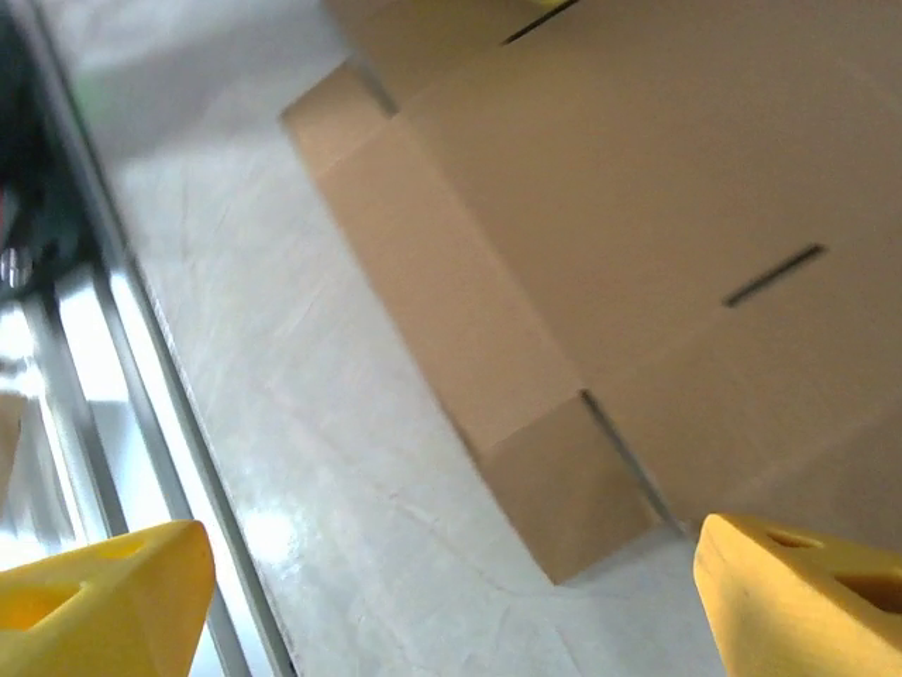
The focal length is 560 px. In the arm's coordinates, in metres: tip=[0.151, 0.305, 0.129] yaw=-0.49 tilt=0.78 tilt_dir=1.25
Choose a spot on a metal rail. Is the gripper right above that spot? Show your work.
Metal rail: pixel (85, 367)
Where the gripper would land: (505, 529)
Error right in the picture ≈ -0.197 m
Error up in the picture ≈ 0.073 m
Picture right, in the arm's axes = (cos(yaw), sin(yaw)) = (cos(-0.49), sin(-0.49)) = (0.882, -0.471)
Picture up, in the arm's axes = (-sin(yaw), cos(yaw)) = (0.471, 0.882)
Move = error right * picture right + error up * picture up = -0.197 * (0.882, -0.471) + 0.073 * (0.471, 0.882) = (-0.139, 0.157) m
Goal = tip + move = (0.151, 0.305) + (-0.139, 0.157) = (0.012, 0.462) m
Distance to move = sqrt((-0.139)^2 + 0.157^2) = 0.210 m
Lined up (within 0.02 m)? 0.210 >= 0.02, so no
